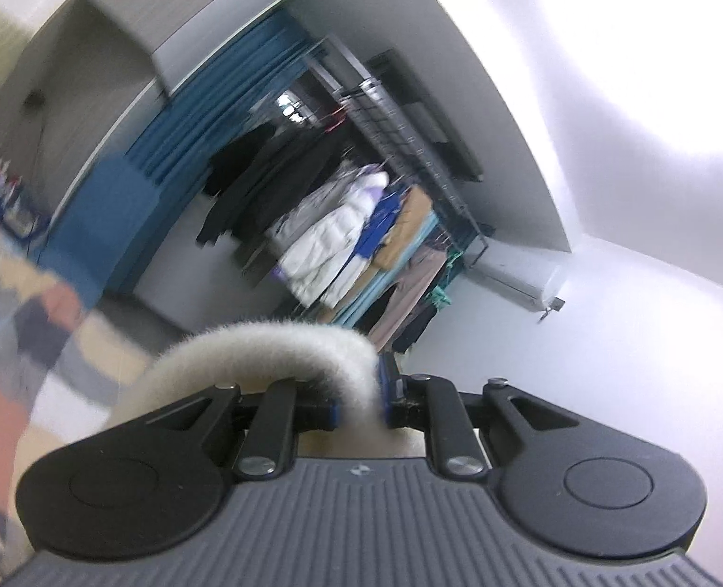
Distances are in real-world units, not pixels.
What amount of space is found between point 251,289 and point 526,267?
2.040 meters

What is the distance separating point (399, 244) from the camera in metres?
1.993

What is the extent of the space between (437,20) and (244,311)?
7.783 ft

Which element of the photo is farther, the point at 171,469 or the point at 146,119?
the point at 146,119

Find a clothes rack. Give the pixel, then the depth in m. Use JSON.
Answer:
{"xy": [363, 228], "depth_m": 1.765}

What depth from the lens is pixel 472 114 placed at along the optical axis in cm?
189.3

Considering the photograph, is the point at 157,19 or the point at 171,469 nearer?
the point at 171,469

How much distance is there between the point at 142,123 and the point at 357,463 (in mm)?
2226

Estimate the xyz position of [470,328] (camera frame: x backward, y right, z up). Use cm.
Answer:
(-263.2, 83.8, -27.3)

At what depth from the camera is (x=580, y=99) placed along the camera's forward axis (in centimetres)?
140.7

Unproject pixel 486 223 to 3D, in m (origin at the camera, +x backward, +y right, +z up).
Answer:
(-2.901, 1.082, 0.599)

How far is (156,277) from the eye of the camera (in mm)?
2305

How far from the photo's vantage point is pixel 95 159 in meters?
1.190

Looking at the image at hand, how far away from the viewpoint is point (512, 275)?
2429 mm

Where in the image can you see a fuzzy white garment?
(269, 356)

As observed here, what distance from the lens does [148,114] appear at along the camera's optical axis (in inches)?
61.15

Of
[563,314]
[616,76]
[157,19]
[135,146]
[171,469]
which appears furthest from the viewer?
[563,314]

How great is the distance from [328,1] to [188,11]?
48.88 inches

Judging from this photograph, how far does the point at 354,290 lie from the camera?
77.16 inches

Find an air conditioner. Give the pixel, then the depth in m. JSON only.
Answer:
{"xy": [519, 280], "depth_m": 2.372}
